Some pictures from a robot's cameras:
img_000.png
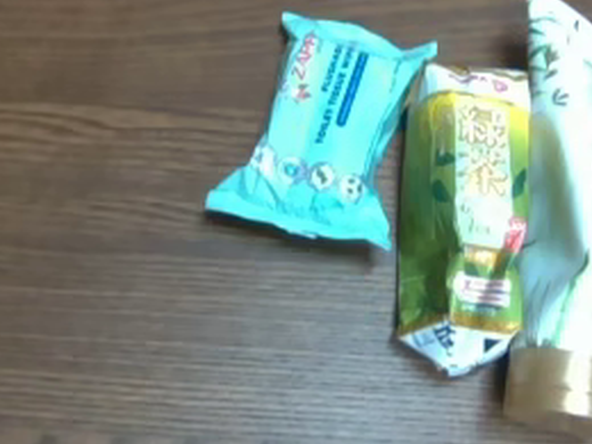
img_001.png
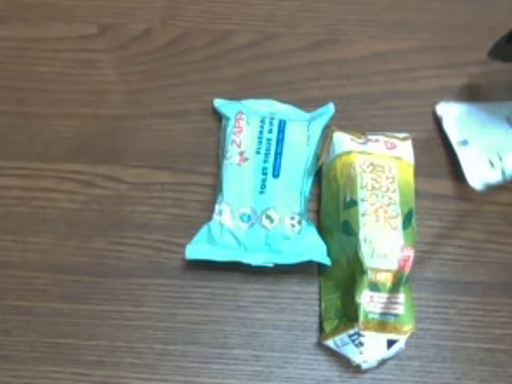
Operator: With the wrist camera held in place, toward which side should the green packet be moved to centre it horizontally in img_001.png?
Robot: left
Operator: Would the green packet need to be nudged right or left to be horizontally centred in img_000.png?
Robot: left
